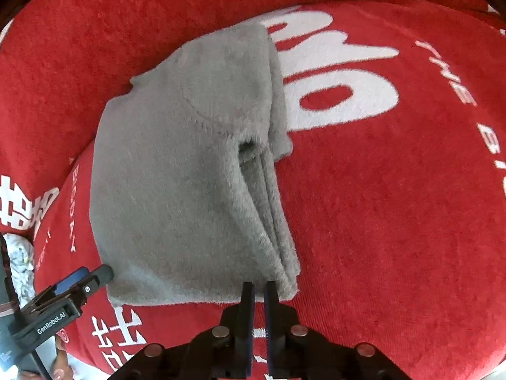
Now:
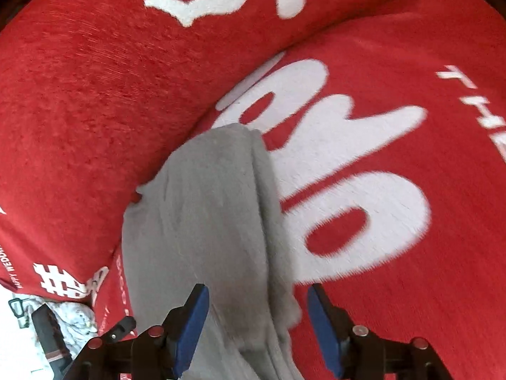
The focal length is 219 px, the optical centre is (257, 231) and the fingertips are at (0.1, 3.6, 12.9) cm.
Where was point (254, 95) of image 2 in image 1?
[271, 22]
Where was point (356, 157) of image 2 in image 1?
[346, 61]
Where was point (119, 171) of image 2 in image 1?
[129, 51]
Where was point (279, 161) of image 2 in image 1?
[284, 56]
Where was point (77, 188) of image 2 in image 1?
[81, 59]
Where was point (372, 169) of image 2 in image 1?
[357, 68]
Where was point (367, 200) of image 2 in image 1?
[352, 83]
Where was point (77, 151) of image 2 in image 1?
[106, 19]
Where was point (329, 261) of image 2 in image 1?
[319, 113]
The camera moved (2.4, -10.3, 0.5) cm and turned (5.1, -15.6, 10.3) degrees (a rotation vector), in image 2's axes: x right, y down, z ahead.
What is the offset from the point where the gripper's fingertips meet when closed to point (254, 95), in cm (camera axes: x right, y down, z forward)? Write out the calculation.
Same point in image 1: (271, 22)
Lens distortion: too large to triangulate
Estimated depth: about 17.4 cm
Right of the camera: about -0.3 cm
Down from the camera: about -12.6 cm
Offset = (right, down, depth) - fingertips = (-0.3, -12.6, 17.4) - (0.1, 3.6, 12.9) = (-0.4, -16.2, 4.5) cm
Between the fingers? no
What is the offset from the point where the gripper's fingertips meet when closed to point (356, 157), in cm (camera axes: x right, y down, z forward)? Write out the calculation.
Same point in image 1: (346, 61)
Lens distortion: too large to triangulate
Estimated depth: about 11.9 cm
Right of the camera: about 6.1 cm
Down from the camera: about -4.6 cm
Offset = (right, down, depth) - fingertips = (6.1, -4.6, 11.9) - (0.1, 3.6, 12.9) = (6.0, -8.2, -1.0) cm
Between the fingers? no
